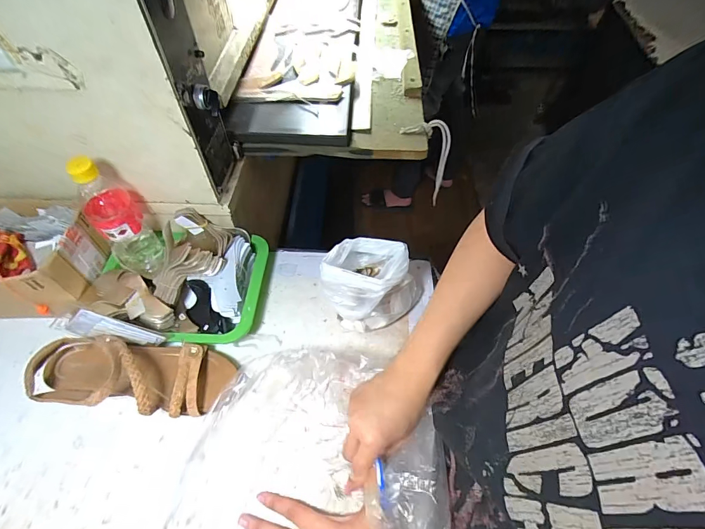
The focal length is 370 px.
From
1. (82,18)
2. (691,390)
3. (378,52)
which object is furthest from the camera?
(378,52)

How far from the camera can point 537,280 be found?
1.123 ft

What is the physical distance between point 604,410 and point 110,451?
54.8 cm

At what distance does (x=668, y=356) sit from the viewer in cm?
18.8

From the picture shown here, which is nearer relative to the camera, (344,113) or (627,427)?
(627,427)

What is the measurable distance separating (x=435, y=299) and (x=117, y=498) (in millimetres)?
448

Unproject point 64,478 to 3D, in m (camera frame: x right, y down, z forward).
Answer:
(-0.354, 0.264, 0.457)

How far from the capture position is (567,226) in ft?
0.963

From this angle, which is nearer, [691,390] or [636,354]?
[691,390]

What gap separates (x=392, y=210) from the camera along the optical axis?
1.878 m

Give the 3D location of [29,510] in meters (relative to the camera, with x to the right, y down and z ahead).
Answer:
(-0.379, 0.288, 0.435)

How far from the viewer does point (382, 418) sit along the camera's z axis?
0.409 meters

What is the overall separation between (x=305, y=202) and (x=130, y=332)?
132.3 cm

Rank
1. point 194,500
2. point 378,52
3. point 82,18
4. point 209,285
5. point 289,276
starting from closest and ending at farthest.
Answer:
point 82,18 < point 194,500 < point 209,285 < point 289,276 < point 378,52

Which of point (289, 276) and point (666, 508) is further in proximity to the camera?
point (289, 276)

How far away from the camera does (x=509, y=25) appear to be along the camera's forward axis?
2.320 metres

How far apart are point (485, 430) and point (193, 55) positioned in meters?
0.536

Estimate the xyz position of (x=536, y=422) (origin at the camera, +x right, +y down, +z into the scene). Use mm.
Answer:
(137, 118, 277)

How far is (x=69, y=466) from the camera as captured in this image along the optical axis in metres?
0.465

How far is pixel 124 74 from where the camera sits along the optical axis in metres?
0.412

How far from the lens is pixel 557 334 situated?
10.63 inches

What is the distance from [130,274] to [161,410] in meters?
0.217

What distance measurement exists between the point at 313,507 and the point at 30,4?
59.3 centimetres
